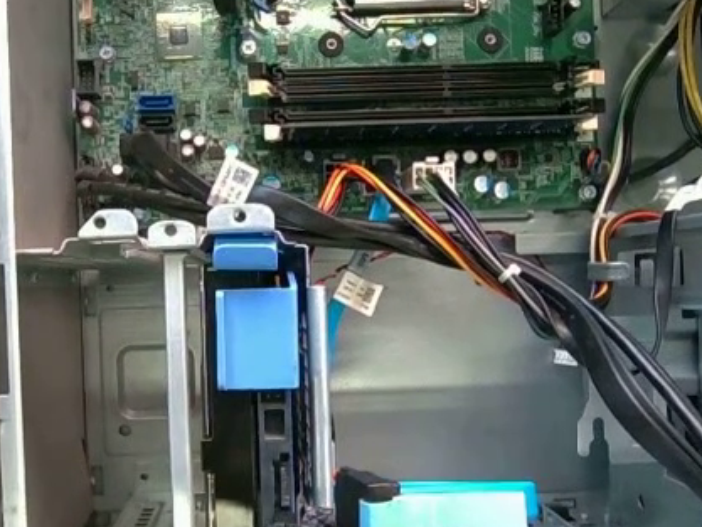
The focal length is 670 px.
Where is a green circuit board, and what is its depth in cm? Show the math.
Pixel: (132, 10)
Opposite edges: (76, 45), (593, 45)
Span in the image = 593 - 76 = 517 px
Physical span: about 24.3 cm
Distance = focal length * physical span / span in the image = 670 * 24.3 / 517 = 31.5 cm
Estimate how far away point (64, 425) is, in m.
0.283
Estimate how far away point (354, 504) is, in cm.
15.9
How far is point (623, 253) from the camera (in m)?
0.289
